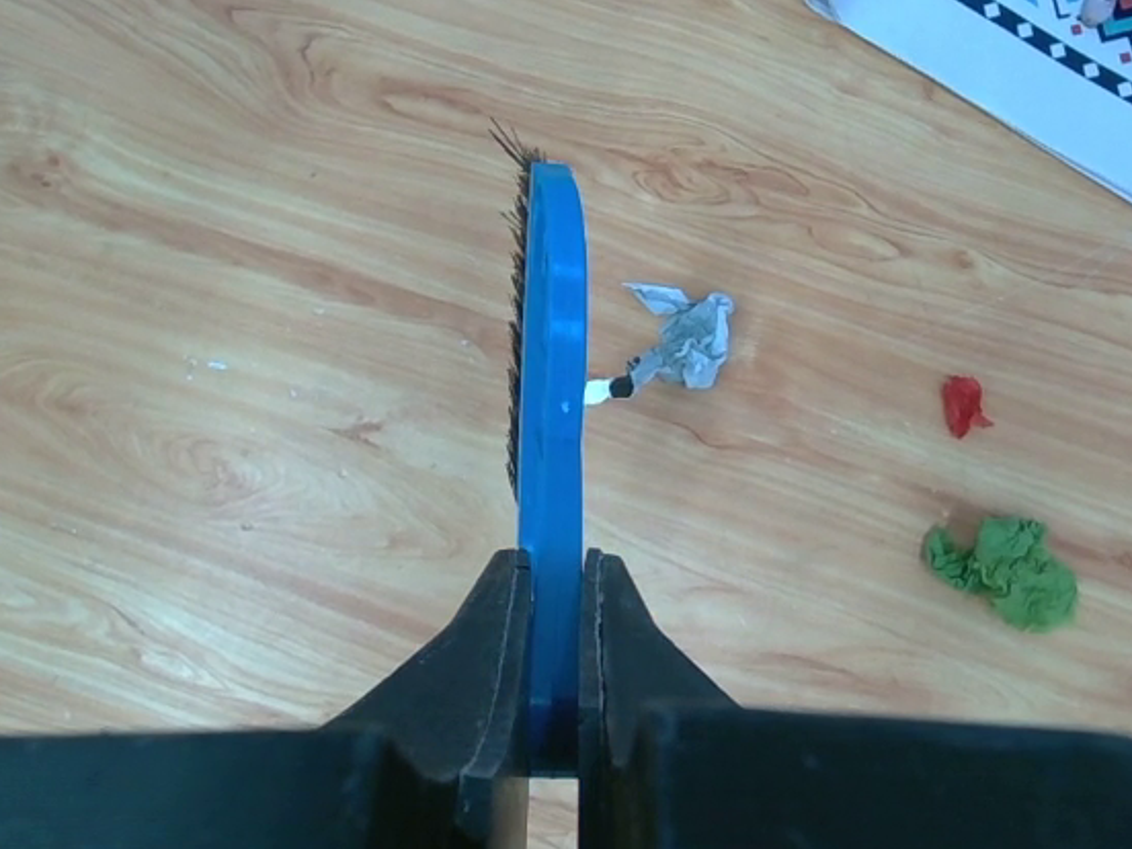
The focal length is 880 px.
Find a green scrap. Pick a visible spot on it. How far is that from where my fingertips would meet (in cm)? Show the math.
Where the fingertips would meet: at (515, 581), depth ~ 14.9 cm
Green scrap: at (1003, 571), depth ~ 37.8 cm
Forward = object depth - fingertip depth = 37.8 - 14.9 = 22.9 cm
Right of the fingertips ~ 20.2 cm
Down from the fingertips ~ 2.4 cm
Distance = sqrt(forward**2 + right**2 + down**2) = sqrt(22.9**2 + 20.2**2 + 2.4**2) = 30.6 cm
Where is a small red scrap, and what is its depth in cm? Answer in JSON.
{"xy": [960, 392], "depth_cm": 40.5}
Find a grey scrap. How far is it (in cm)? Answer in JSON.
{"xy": [683, 361], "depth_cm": 39.0}
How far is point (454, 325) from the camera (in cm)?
41.0
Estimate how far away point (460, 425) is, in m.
0.41
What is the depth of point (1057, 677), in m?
0.40
